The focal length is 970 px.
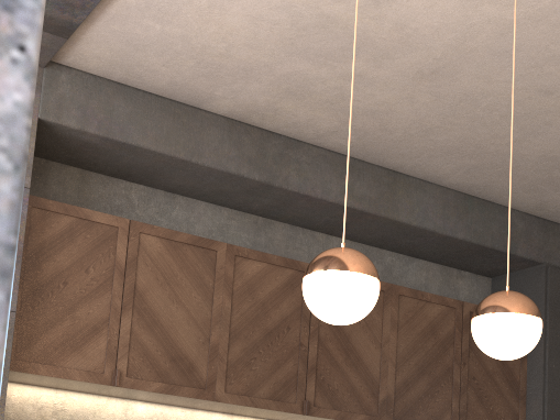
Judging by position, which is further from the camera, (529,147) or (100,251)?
(529,147)

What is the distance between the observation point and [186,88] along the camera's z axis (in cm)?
504

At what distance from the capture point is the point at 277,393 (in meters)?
5.21

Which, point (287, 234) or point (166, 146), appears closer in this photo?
point (166, 146)

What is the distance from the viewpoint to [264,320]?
208 inches

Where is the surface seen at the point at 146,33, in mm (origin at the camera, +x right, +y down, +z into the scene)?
(-599, -778, 4555)

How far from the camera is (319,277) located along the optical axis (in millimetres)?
2915

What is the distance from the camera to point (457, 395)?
588 cm

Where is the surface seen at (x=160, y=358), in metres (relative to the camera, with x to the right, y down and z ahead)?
(-0.61, 0.75, 4.89)

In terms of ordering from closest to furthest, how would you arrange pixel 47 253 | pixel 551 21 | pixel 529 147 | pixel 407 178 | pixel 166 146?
pixel 551 21
pixel 47 253
pixel 166 146
pixel 529 147
pixel 407 178

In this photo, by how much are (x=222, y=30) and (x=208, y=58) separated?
0.91 feet

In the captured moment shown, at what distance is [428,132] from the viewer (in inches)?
210

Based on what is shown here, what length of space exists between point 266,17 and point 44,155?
1.52 meters

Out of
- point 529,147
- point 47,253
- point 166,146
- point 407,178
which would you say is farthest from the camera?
point 407,178

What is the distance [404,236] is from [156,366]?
193cm

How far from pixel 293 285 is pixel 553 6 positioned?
81.2 inches

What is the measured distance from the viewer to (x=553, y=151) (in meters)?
5.47

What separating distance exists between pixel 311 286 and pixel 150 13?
6.33 ft

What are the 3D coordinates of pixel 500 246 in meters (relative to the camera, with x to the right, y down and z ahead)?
(1.38, 0.23, 6.19)

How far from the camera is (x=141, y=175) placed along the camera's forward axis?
5.36 metres

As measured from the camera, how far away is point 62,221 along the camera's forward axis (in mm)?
4812

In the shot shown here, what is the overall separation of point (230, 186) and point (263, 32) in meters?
1.16
